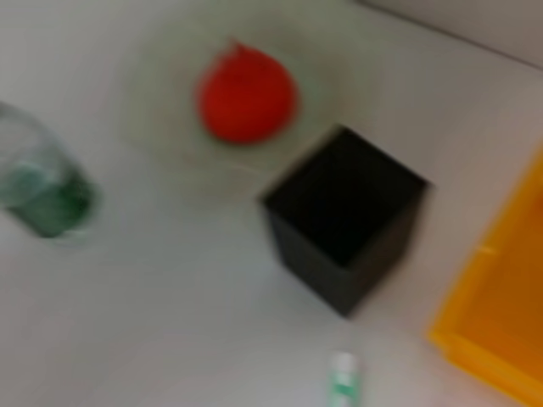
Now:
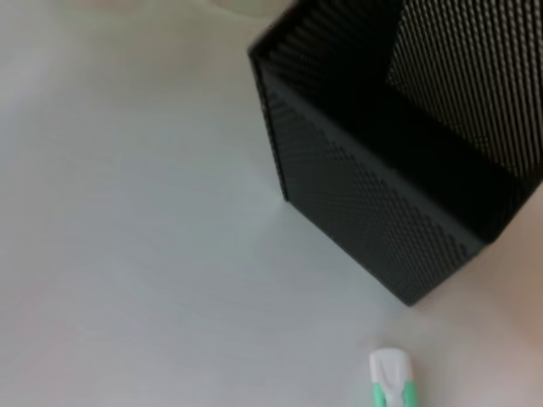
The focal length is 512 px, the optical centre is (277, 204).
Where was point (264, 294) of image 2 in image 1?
[286, 329]
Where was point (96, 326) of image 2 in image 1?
[192, 348]
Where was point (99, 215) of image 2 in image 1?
[194, 286]
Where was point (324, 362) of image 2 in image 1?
[319, 367]
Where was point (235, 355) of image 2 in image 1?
[270, 364]
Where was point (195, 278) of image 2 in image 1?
[247, 321]
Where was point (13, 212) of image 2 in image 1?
[146, 285]
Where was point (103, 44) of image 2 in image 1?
[196, 189]
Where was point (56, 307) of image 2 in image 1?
[170, 338]
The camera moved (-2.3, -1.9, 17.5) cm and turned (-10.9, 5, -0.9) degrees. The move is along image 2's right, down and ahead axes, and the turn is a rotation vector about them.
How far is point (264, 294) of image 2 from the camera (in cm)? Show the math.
Match in image 1: (286, 329)
Lens distortion: small
With the camera's turn undone = (286, 329) rotated by (10.9, -5, 0.9) degrees = (240, 229)
Disparity in y = 229 - 294 = -65 px
Pixels from centre = 229 - 204 = 25 px
Depth = (focal length * move down - pixels from centre * move ahead) / disparity = (512 * (-1.9) - 25 * 17.5) / (-65) = (-972.8 - 437.5) / (-65) = -1410.3 / (-65) = 21.7 cm
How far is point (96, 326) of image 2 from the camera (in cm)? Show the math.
Match in image 1: (192, 348)
Lens distortion: small
With the camera's turn undone = (192, 348) rotated by (10.9, -5, 0.9) degrees = (147, 247)
Disparity in y = 247 - 326 = -79 px
Pixels from centre = 247 - 204 = 43 px
Depth = (focal length * move down - pixels from centre * move ahead) / disparity = (512 * (-1.9) - 43 * 17.5) / (-79) = (-972.8 - 752.5) / (-79) = -1725.3 / (-79) = 21.8 cm
